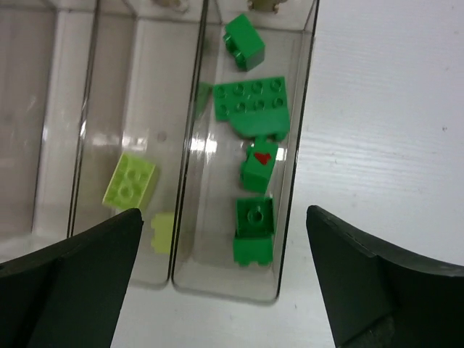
distance from camera to the green lego near x=243, y=43 = 0.228 m
the green lego near x=243, y=43 grip opening = 0.028 m
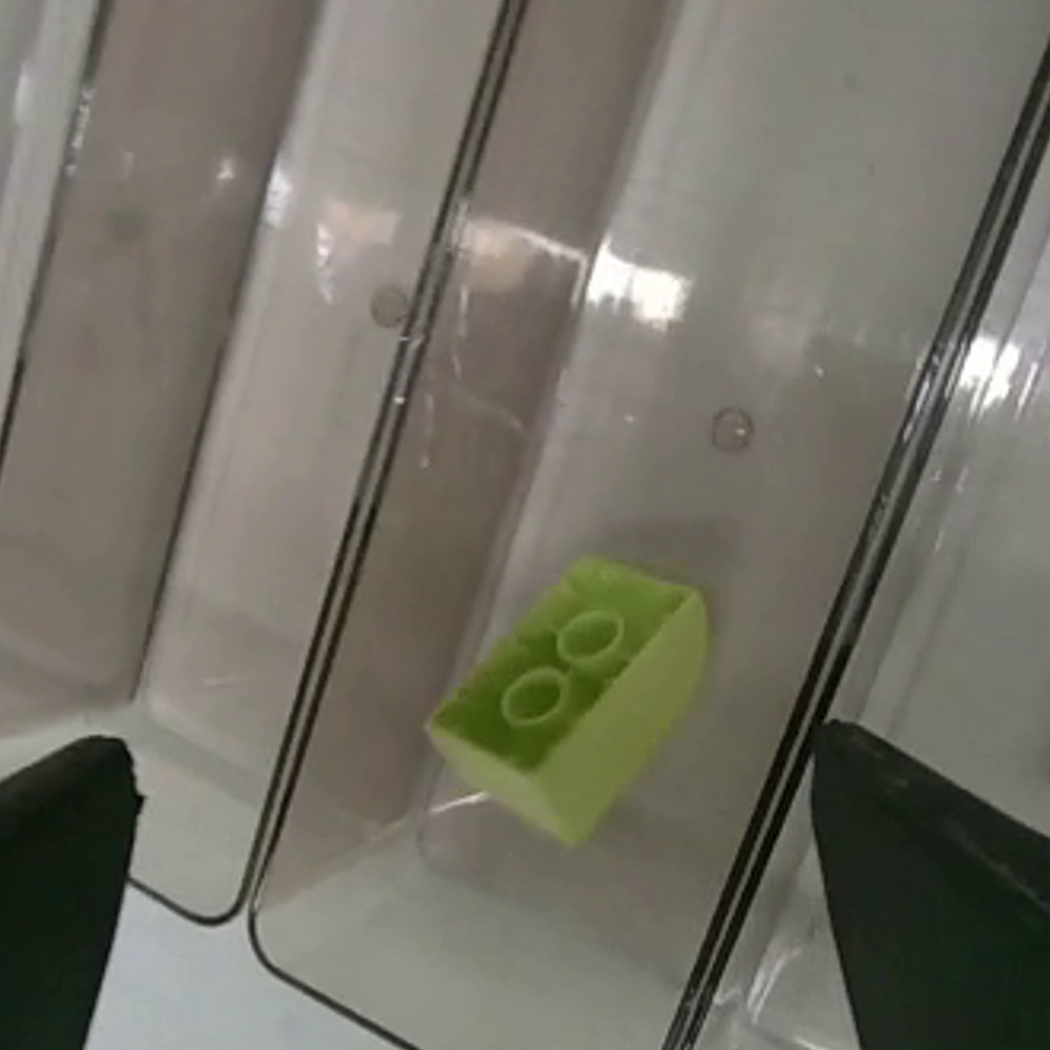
distance from camera to the green lego near x=577, y=698 = 0.229 m
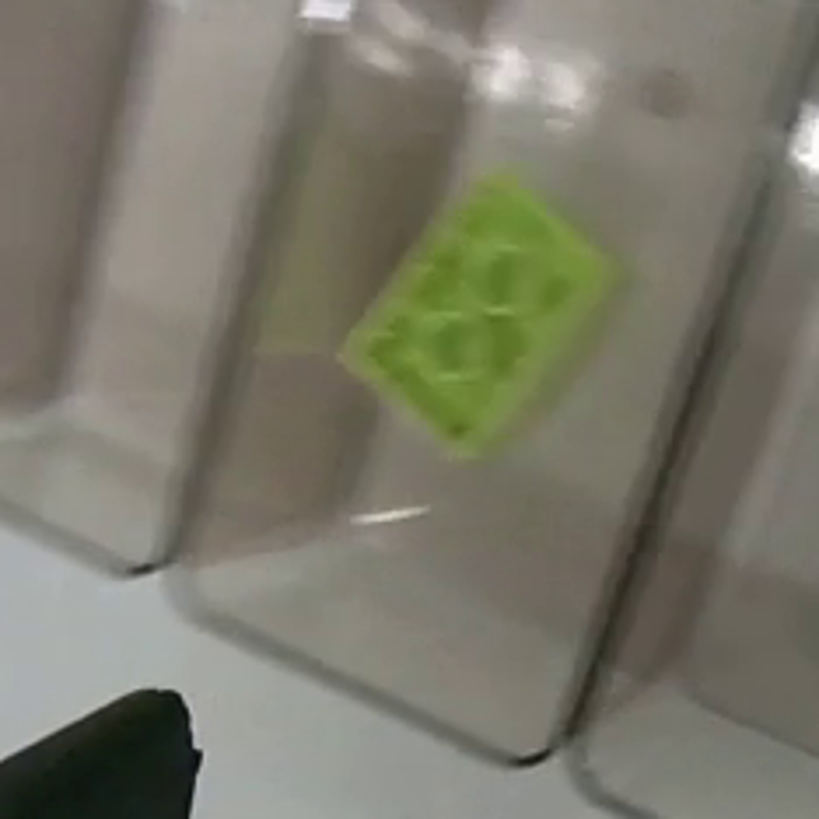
distance from camera to the green lego near x=481, y=316 = 0.260 m
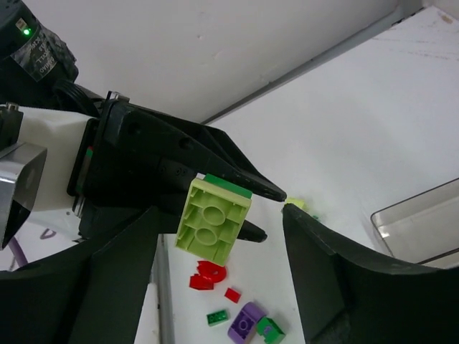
distance from camera to the green brick near x=216, y=318 = 0.457 m
